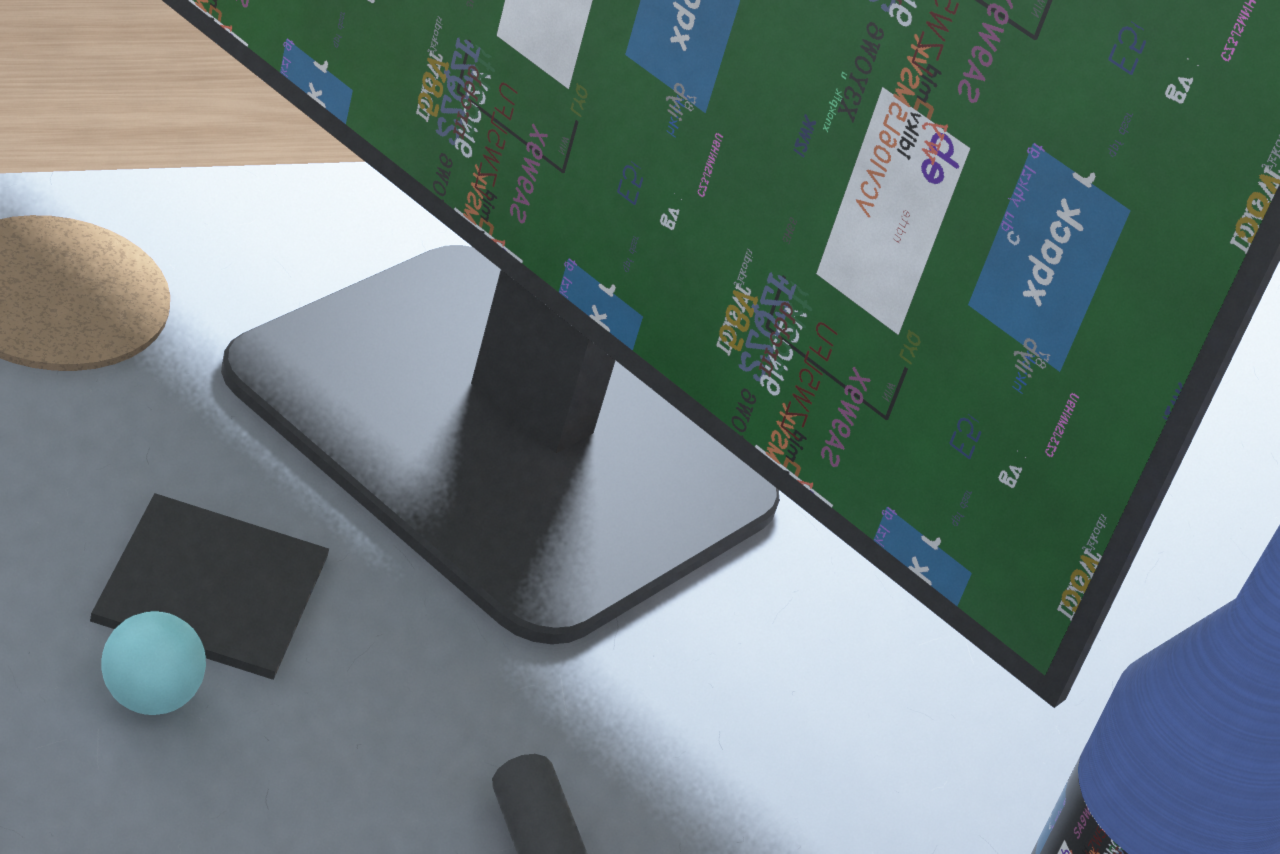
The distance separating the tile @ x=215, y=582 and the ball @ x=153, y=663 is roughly 0.086 m.
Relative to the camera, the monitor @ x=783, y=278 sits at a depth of 1.100 m.
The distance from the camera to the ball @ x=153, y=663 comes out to 1.063 m.
